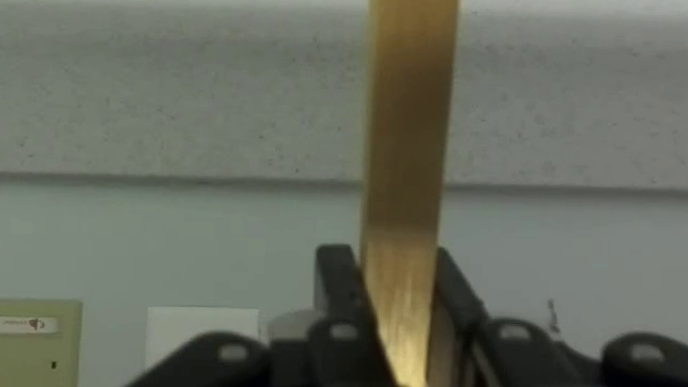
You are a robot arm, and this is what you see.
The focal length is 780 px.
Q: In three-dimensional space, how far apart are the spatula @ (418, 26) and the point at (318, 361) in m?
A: 0.055 meters
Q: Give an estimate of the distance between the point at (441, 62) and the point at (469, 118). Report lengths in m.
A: 0.405 meters
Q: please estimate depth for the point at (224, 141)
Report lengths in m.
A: 0.508 meters
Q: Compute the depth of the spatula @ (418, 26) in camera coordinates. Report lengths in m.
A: 0.127 meters
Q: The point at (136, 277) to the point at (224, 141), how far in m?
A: 0.105 meters
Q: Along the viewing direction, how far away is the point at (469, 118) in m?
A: 0.529 meters
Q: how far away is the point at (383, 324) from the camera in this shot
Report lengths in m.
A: 0.152 meters
